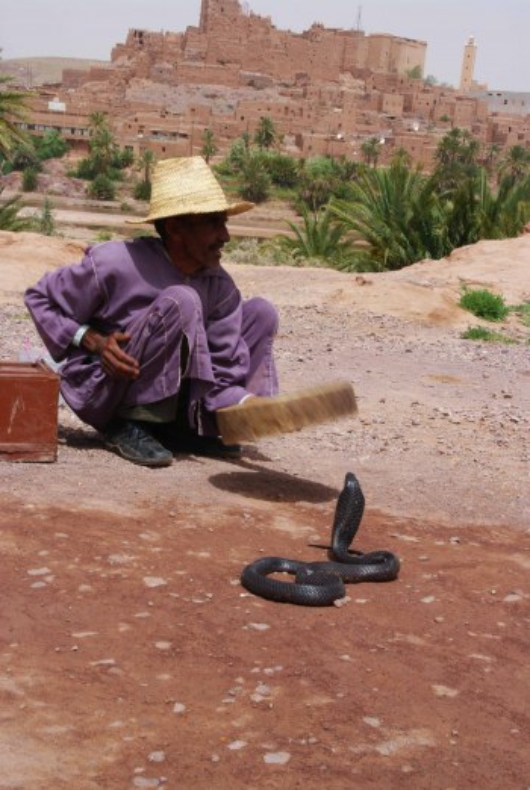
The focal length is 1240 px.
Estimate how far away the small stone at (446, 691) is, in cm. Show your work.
Opposite edges: (431, 686), (458, 693)
Actual size ~ 5.8 cm
Size in pixels = sqrt((458 - 431)**2 + (693 - 686)**2) = 28 px
Depth = focal length * actual size / size in pixels = 1240 * 5.8 / 28 = 256.9 cm
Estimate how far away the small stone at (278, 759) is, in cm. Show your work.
Opposite edges: (263, 760), (290, 757)
Actual size ~ 4.9 cm
Size in pixels = sqrt((290 - 263)**2 + (760 - 757)**2) = 27 px
Depth = focal length * actual size / size in pixels = 1240 * 4.9 / 27 = 225.0 cm
